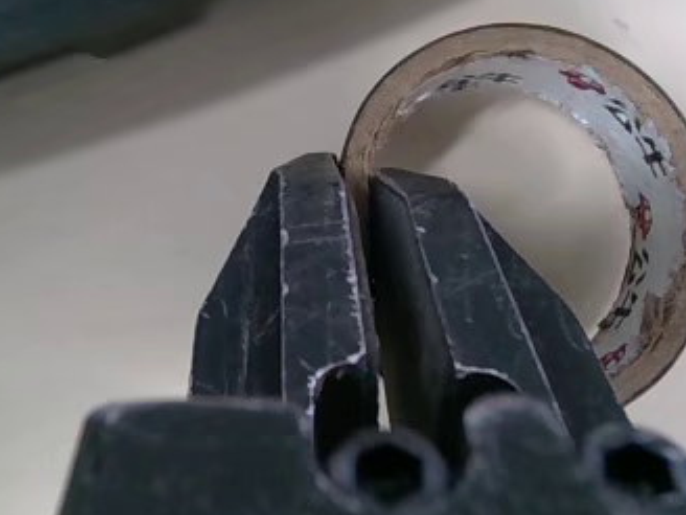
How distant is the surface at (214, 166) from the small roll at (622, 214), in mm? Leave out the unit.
62
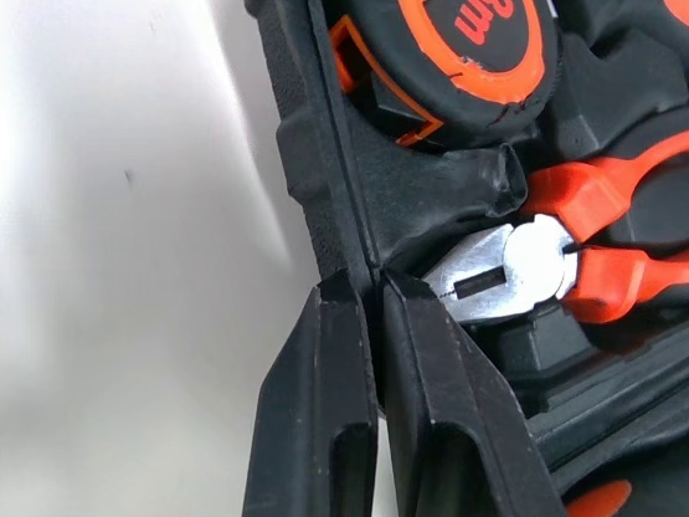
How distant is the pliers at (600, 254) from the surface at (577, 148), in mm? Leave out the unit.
28
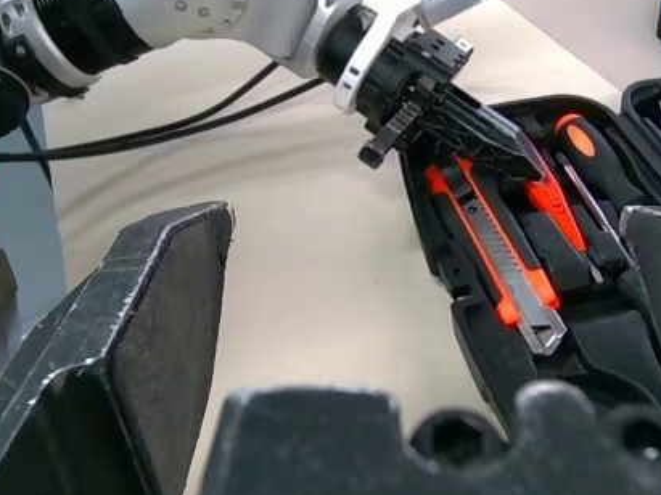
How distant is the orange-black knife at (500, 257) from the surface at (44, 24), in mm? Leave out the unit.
251
